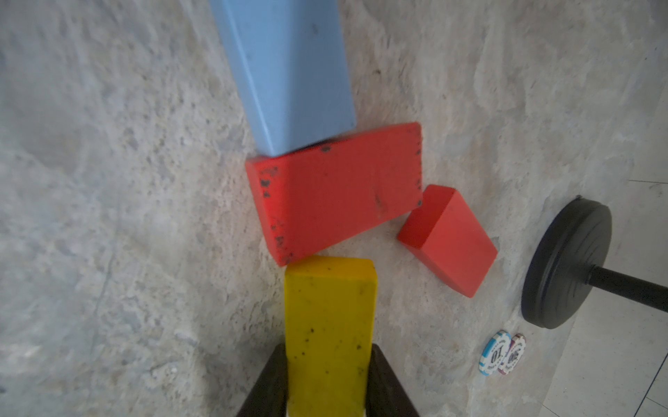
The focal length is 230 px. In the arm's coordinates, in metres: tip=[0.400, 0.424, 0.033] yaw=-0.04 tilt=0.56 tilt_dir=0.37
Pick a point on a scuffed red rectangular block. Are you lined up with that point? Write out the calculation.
Scuffed red rectangular block: at (335, 194)
Spot straight below the gripper: (325, 353)
Offset right in the image ≈ -0.001 m
Offset up in the image ≈ 0.061 m
Image right, in the arm's axes = (cos(yaw), sin(yaw)) = (cos(-0.04), sin(-0.04)) = (0.999, -0.040)
Image up, in the arm's axes = (-sin(yaw), cos(yaw)) = (0.040, 0.999)
Move = offset right * image right + offset up * image up = -0.001 * (0.999, -0.040) + 0.061 * (0.040, 0.999) = (0.001, 0.061) m
Goal = tip + move = (0.400, 0.424) + (0.001, 0.061) = (0.401, 0.485) m
Distance to move = sqrt(0.001^2 + 0.061^2) = 0.061 m
Lined up (within 0.02 m)? 0.061 >= 0.02, so no
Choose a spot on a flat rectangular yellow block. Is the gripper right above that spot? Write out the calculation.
Flat rectangular yellow block: at (328, 317)
Spot straight below the gripper: (325, 353)
Offset right in the image ≈ -0.006 m
Offset up in the image ≈ 0.024 m
Image right, in the arm's axes = (cos(yaw), sin(yaw)) = (cos(-0.04), sin(-0.04)) = (0.999, -0.040)
Image up, in the arm's axes = (-sin(yaw), cos(yaw)) = (0.040, 0.999)
Move = offset right * image right + offset up * image up = -0.006 * (0.999, -0.040) + 0.024 * (0.040, 0.999) = (-0.005, 0.024) m
Goal = tip + move = (0.400, 0.424) + (-0.005, 0.024) = (0.395, 0.448) m
Distance to move = sqrt((-0.005)^2 + 0.024^2) = 0.025 m
Lined up (within 0.02 m)? 0.025 >= 0.02, so no
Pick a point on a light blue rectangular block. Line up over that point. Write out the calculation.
Light blue rectangular block: at (288, 72)
Spot straight below the gripper: (325, 353)
Offset right in the image ≈ -0.016 m
Offset up in the image ≈ 0.091 m
Image right, in the arm's axes = (cos(yaw), sin(yaw)) = (cos(-0.04), sin(-0.04)) = (0.999, -0.040)
Image up, in the arm's axes = (-sin(yaw), cos(yaw)) = (0.040, 0.999)
Move = offset right * image right + offset up * image up = -0.016 * (0.999, -0.040) + 0.091 * (0.040, 0.999) = (-0.012, 0.092) m
Goal = tip + move = (0.400, 0.424) + (-0.012, 0.092) = (0.388, 0.516) m
Distance to move = sqrt((-0.012)^2 + 0.092^2) = 0.093 m
Lined up already (within 0.02 m)? 0.093 >= 0.02, so no
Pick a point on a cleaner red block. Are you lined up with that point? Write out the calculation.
Cleaner red block: at (447, 237)
Spot straight below the gripper: (325, 353)
Offset right in the image ≈ 0.057 m
Offset up in the image ≈ 0.039 m
Image right, in the arm's axes = (cos(yaw), sin(yaw)) = (cos(-0.04), sin(-0.04)) = (0.999, -0.040)
Image up, in the arm's axes = (-sin(yaw), cos(yaw)) = (0.040, 0.999)
Move = offset right * image right + offset up * image up = 0.057 * (0.999, -0.040) + 0.039 * (0.040, 0.999) = (0.059, 0.037) m
Goal = tip + move = (0.400, 0.424) + (0.059, 0.037) = (0.459, 0.461) m
Distance to move = sqrt(0.059^2 + 0.037^2) = 0.070 m
Lined up (within 0.02 m)? 0.070 >= 0.02, so no
